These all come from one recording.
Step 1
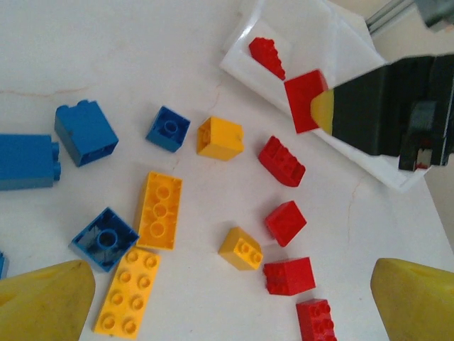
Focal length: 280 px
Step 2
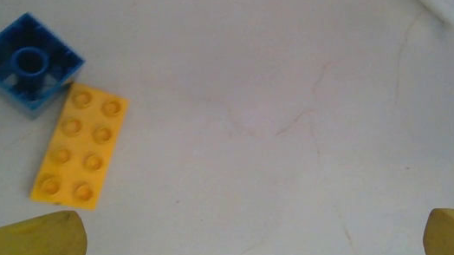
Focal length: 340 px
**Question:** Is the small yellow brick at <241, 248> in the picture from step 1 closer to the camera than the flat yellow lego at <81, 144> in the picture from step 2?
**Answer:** no

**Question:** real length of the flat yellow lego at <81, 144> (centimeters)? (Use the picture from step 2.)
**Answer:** 6.2

